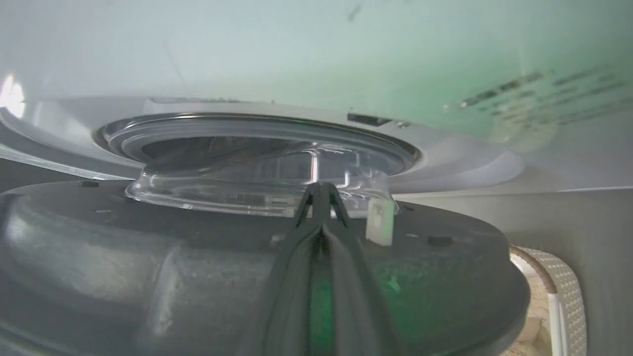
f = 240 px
Of pixel <519, 232> and pixel <583, 298>, the one farther from the camera is pixel <519, 232>.
The actual distance between pixel <566, 270> and pixel <519, 232> is close to 0.118 m.
The vector from pixel <583, 298> to pixel <572, 238> has a length of 0.100 m.
Pixel <566, 270> appears at a camera distance of 0.329 m.
Of the two, pixel <548, 265> and pixel <569, 204>, the one nearest the camera is pixel <548, 265>.
Seen from the camera, pixel <572, 238> lies at a depth of 0.381 m.
